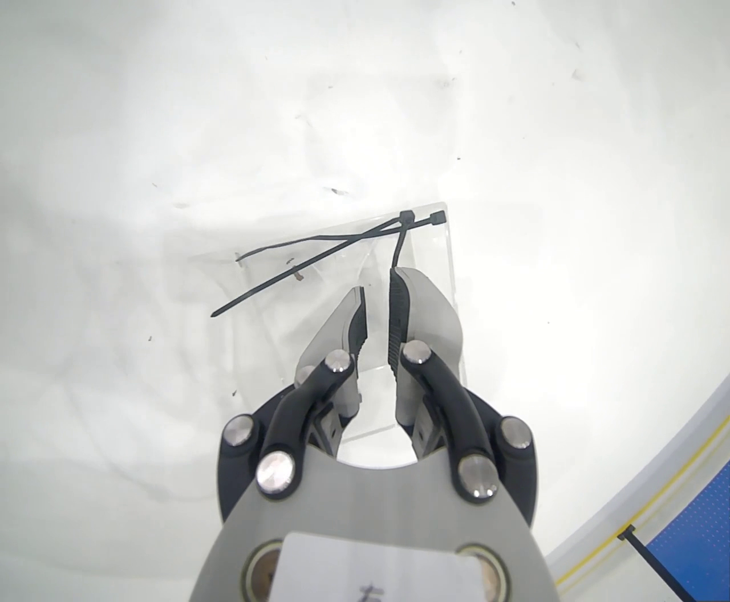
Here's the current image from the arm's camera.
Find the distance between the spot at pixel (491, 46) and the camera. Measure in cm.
12.5 centimetres from the camera.
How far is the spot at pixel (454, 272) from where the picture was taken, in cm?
Around 15.5 centimetres.
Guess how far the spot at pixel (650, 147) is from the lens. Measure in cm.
Roughly 15.6 centimetres from the viewpoint.
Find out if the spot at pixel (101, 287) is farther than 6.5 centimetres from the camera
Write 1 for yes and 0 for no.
1
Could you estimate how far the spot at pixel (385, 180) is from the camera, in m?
0.135 metres from the camera.
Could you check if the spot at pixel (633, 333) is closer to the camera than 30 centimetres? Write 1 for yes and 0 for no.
1
